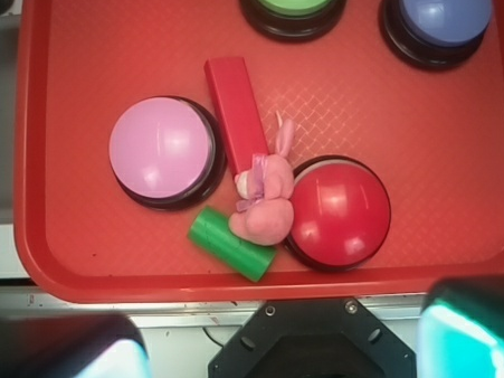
**Question:** With the gripper opened to 4 centimeters, will the pink button at (161,148) fit between the fingers?
1) Yes
2) No
**Answer:** 2)

**Question:** Camera-to-green cylinder at (231,244) range?
1) 13.3 centimeters
2) 25.3 centimeters
**Answer:** 2)

**Question:** The pink plush bunny at (262,206) and the red tray at (59,268): distance?
1) 17.2 centimeters
2) 28.8 centimeters
**Answer:** 1)

